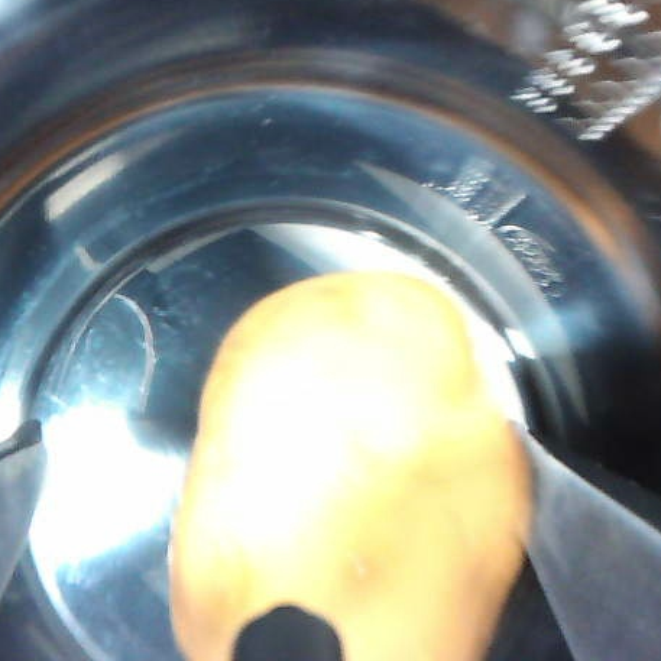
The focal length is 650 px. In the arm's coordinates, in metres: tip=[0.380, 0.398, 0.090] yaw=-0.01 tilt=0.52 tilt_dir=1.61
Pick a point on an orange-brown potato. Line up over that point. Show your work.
Orange-brown potato: pixel (357, 491)
Spot straight below the gripper: (277, 437)
Error right in the image ≈ 0.012 m
Error up in the image ≈ -0.006 m
Image right, in the arm's axes = (cos(yaw), sin(yaw)) = (cos(-0.01), sin(-0.01)) = (1.000, -0.010)
Image up, in the arm's axes = (-sin(yaw), cos(yaw)) = (0.010, 1.000)
Move = error right · image right + error up · image up = 0.012 · (1.000, -0.010) + (-0.006) · (0.010, 1.000) = (0.012, -0.006) m
New position = tip + move = (0.380, 0.398) + (0.012, -0.006) = (0.392, 0.392) m
Length of the move = √(0.012² + (-0.006)²) = 0.013 m
Lined up already (within 0.02 m)? 0.013 < 0.02, so yes
